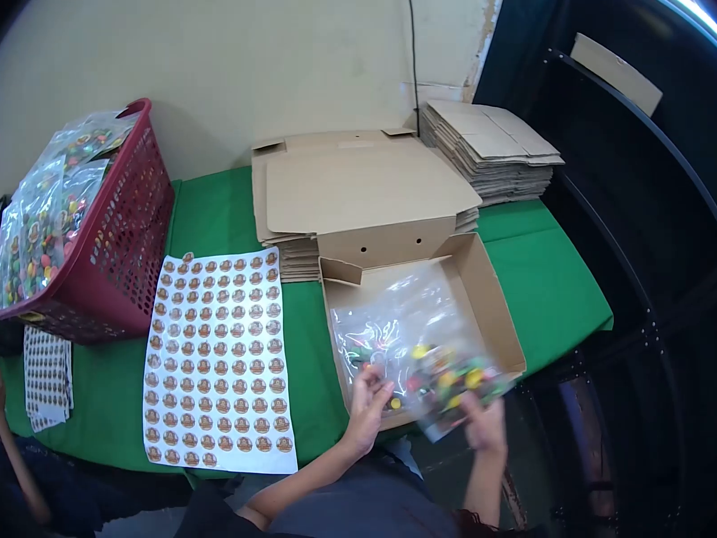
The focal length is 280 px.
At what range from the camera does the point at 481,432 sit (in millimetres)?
298

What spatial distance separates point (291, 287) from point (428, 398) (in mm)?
347

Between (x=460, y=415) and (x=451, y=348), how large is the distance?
0.316 ft

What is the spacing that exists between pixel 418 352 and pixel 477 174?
505mm

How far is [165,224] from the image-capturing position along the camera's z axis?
573 mm

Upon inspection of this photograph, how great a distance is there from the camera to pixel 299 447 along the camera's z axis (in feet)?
1.348

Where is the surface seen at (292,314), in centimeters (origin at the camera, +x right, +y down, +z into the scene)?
(-13.2, 9.1, 53.4)

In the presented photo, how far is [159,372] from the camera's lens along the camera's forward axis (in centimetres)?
41.5

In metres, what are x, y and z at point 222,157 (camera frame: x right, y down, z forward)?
(-0.412, -0.330, 0.706)

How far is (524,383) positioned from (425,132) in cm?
124.1

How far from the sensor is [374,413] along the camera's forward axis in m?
0.290

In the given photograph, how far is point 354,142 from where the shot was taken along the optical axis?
715 millimetres

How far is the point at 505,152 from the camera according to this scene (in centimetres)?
61.4

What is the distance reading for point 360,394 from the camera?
331mm

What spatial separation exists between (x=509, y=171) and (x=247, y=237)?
28.64 inches

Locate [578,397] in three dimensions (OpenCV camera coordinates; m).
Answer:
(1.337, 0.801, 1.140)

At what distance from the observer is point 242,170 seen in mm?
727
